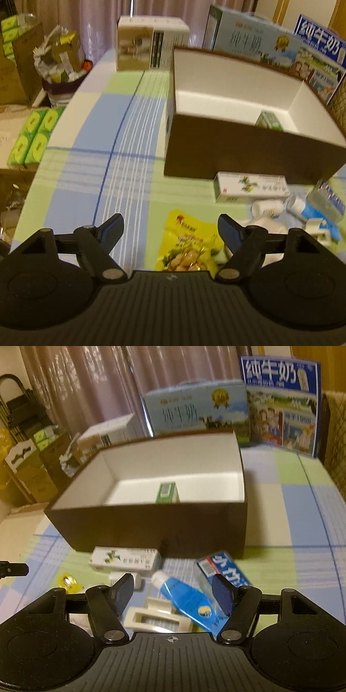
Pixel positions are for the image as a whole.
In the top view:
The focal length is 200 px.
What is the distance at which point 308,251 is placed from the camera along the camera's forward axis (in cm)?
7.1

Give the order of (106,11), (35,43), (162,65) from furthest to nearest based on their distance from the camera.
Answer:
(106,11) → (35,43) → (162,65)

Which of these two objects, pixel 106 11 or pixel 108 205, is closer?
pixel 108 205

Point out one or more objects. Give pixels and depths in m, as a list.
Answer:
- brown box [251, 157]: 0.266 m
- yellow snack pouch [190, 245]: 0.241 m

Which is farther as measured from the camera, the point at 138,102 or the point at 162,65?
the point at 162,65

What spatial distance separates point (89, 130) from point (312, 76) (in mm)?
698

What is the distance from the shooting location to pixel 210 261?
228 millimetres

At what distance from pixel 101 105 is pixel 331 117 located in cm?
49.5

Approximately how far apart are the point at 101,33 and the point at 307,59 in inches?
54.12

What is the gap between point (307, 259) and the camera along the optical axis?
2.34 inches

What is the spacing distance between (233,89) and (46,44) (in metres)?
0.931

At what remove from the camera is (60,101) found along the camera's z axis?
88.3 cm

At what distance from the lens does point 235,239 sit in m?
0.110

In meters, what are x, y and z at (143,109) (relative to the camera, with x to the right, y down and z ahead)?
(-0.061, -0.131, 0.391)

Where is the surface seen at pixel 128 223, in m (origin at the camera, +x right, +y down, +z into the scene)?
(-0.059, 0.068, 0.255)

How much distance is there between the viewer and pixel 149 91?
1.421 ft

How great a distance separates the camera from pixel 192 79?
16.37 inches

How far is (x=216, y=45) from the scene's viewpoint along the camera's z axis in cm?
44.2
